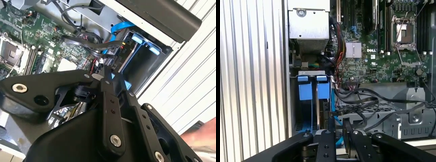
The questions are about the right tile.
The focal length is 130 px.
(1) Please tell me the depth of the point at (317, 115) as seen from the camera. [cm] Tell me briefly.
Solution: The point at (317, 115) is at a depth of 23.4 centimetres.
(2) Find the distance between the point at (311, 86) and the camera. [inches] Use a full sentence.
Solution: The range from the camera to the point at (311, 86) is 9.1 inches.
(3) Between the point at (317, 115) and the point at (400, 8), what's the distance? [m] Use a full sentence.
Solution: In the real scene, the point at (317, 115) and the point at (400, 8) are separated by 0.376 metres, point to point.
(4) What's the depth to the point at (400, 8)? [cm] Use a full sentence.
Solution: The point at (400, 8) appears at a camera distance of 37.6 centimetres.
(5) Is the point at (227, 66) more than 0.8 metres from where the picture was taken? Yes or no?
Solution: no
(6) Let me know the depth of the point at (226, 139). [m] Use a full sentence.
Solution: The camera is separated from the point at (226, 139) by 0.345 metres.
